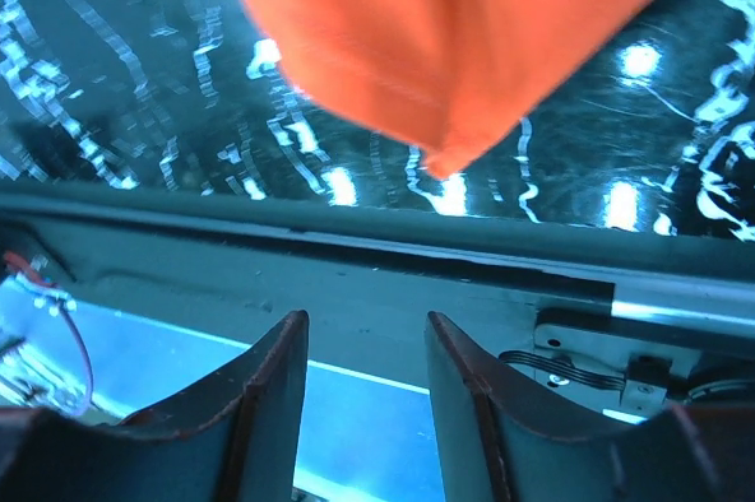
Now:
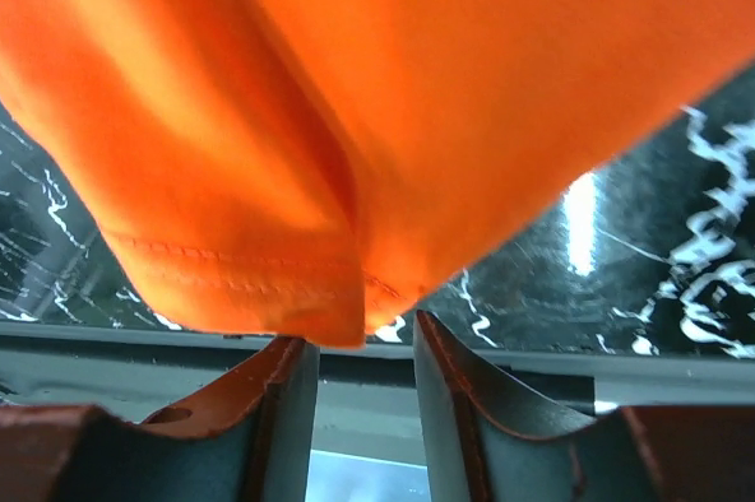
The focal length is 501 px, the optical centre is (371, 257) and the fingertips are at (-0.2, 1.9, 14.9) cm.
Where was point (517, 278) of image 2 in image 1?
[566, 138]
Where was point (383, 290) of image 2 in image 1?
[458, 136]
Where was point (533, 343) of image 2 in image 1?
[570, 219]
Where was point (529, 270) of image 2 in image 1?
[578, 129]
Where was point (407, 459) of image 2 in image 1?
[420, 381]
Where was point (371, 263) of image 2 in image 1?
[456, 96]
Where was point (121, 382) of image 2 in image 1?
[183, 272]
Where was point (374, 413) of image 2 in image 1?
[409, 313]
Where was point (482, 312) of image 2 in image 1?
[532, 179]
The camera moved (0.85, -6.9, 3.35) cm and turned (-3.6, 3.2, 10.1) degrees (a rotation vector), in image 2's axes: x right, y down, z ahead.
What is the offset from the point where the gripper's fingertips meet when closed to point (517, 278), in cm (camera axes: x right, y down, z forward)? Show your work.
Same point in image 1: (566, 138)
Lens distortion: small
Without the rotation = (566, 138) rotated by (3.6, -3.2, -10.1) degrees = (511, 77)
Shift in y = 77 - 278 = -201 px
Pixels from centre = 77 - 257 = -180 px
Depth = (focal length · move down - pixels from centre · move ahead) / shift = (501 · (-6.9) - (-180) · 3.35) / (-201) = (-3456.9 - (-603)) / (-201) = -2853.9 / (-201) = 14.2 cm
Right of the camera = (x - centre x) · depth / focal length = (517 - 371) · 14.2 / 501 = 4.1 cm
Down from the camera = (y - centre y) · depth / focal length = (278 - 257) · 14.2 / 501 = 0.6 cm
Offset = (right, down, depth) - fingertips = (4.1, 0.6, 14.2) - (-0.2, 1.9, 14.9) = (4.3, -1.3, -0.7) cm
Between the fingers? maybe
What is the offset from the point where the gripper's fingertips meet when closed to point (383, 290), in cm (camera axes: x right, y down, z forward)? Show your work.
Same point in image 1: (458, 136)
Lens distortion: small
Without the rotation = (458, 136) rotated by (3.6, -3.2, -10.1) degrees = (405, 92)
Shift in y = 92 - 290 = -198 px
Pixels from centre = 92 - 257 = -165 px
Depth = (focal length · move down - pixels from centre · move ahead) / shift = (501 · (-6.9) - (-165) · 3.35) / (-198) = (-3456.9 - (-552.75)) / (-198) = -2904.15 / (-198) = 14.7 cm
Right of the camera = (x - centre x) · depth / focal length = (383 - 371) · 14.7 / 501 = 0.4 cm
Down from the camera = (y - centre y) · depth / focal length = (290 - 257) · 14.7 / 501 = 1.0 cm
Offset = (right, down, depth) - fingertips = (0.4, 1.0, 14.7) - (-0.2, 1.9, 14.9) = (0.6, -0.9, -0.2) cm
Between the fingers? maybe
